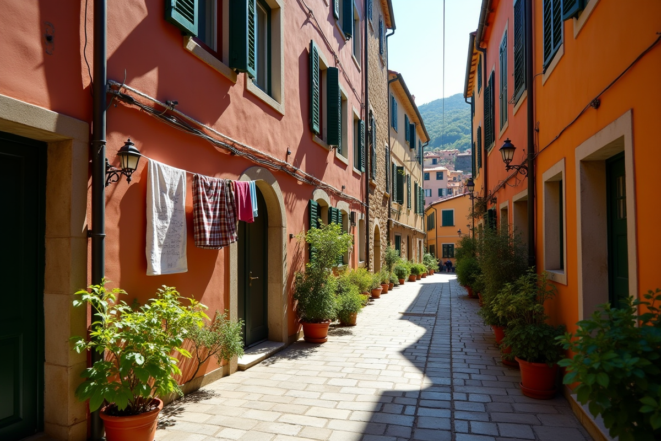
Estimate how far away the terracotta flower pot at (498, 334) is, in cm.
699.0
